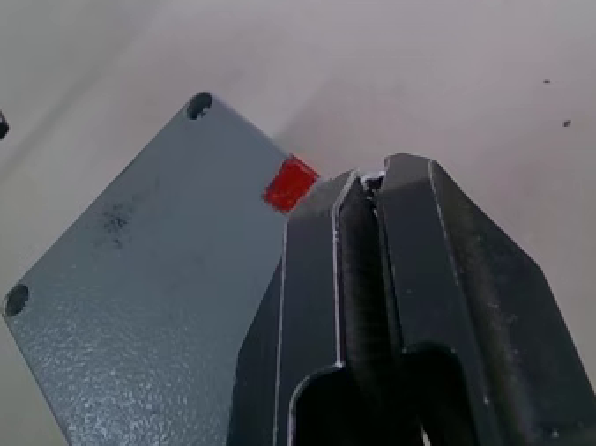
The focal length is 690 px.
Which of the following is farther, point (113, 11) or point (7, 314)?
point (113, 11)

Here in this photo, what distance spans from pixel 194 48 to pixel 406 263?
183mm

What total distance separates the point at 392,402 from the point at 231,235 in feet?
0.227

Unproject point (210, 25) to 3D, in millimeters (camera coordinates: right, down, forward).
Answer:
(-30, -69, 236)

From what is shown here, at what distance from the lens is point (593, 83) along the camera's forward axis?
0.167 meters

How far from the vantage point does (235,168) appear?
0.462 feet

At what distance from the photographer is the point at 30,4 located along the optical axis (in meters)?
0.309

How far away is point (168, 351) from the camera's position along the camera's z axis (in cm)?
12.8

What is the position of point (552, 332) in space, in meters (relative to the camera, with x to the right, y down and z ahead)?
(0.024, 0.010, 0.065)

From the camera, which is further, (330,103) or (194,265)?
(330,103)

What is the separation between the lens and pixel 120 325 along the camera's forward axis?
0.445 ft

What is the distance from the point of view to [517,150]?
16.3 centimetres

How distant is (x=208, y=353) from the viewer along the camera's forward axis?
0.124 meters

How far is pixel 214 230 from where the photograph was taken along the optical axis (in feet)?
0.443

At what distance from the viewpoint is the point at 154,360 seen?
0.420 ft

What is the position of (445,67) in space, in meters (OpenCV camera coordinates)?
(0.040, -0.042, 0.181)

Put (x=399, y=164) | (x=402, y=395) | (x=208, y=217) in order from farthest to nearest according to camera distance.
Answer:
(x=208, y=217)
(x=399, y=164)
(x=402, y=395)

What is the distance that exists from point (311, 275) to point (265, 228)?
5.6cm

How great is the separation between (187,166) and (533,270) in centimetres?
8.9

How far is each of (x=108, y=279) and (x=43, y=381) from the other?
0.075 ft

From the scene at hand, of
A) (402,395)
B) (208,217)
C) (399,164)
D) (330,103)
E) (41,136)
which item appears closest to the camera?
(402,395)
